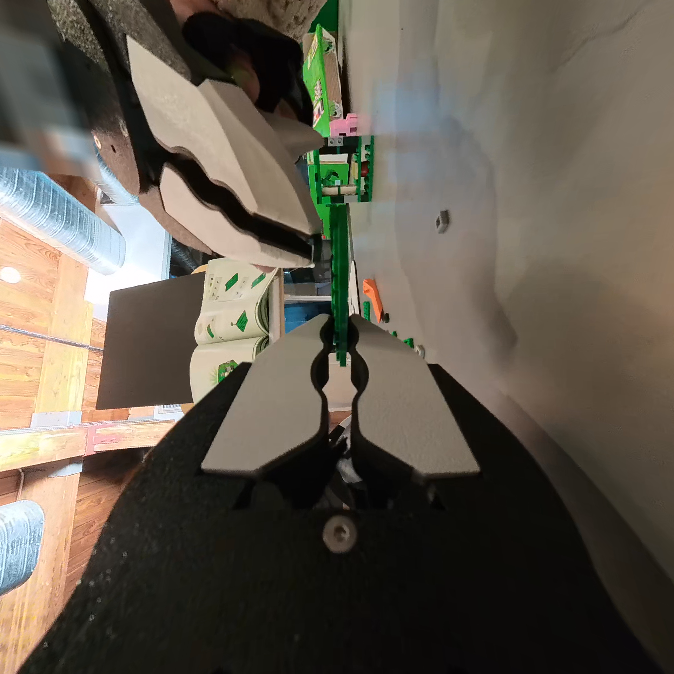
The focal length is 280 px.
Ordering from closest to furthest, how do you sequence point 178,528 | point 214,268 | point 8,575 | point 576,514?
1. point 178,528
2. point 576,514
3. point 214,268
4. point 8,575

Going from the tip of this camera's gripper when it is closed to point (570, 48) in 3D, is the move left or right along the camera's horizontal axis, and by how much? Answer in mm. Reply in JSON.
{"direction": "right", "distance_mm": 55}

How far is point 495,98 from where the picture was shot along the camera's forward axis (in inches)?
3.79

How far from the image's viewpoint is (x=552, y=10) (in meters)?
0.07

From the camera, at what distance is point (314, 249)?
10.8 cm

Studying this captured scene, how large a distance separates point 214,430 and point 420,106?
0.20 metres

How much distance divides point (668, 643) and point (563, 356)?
0.06 meters

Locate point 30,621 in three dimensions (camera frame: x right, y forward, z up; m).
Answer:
(-2.354, 2.174, -2.190)

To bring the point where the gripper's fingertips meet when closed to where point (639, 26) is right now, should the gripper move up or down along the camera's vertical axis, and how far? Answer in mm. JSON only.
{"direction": "up", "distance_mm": 49}

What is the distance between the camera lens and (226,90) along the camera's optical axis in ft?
0.30

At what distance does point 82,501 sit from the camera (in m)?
2.96

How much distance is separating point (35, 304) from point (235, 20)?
371.3 cm

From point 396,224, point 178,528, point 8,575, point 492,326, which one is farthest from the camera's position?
point 8,575

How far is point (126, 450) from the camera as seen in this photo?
11.433ft

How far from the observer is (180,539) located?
49 millimetres

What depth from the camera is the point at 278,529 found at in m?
0.05

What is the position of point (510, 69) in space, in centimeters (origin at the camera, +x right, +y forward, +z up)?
(5.4, 8.8, 8.3)

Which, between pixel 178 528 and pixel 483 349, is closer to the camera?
pixel 178 528

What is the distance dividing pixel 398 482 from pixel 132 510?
5.6 centimetres

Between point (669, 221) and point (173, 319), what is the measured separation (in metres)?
0.71

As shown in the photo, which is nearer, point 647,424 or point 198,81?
point 647,424

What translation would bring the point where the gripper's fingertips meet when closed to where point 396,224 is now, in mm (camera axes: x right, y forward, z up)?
(47, 86, 82)

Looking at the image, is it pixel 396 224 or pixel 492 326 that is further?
pixel 396 224

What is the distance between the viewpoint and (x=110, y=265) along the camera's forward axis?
9.066 feet

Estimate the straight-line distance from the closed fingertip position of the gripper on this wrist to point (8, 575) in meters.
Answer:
2.62

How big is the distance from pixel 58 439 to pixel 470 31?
3119mm

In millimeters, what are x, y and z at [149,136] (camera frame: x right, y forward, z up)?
(-86, 129, 92)
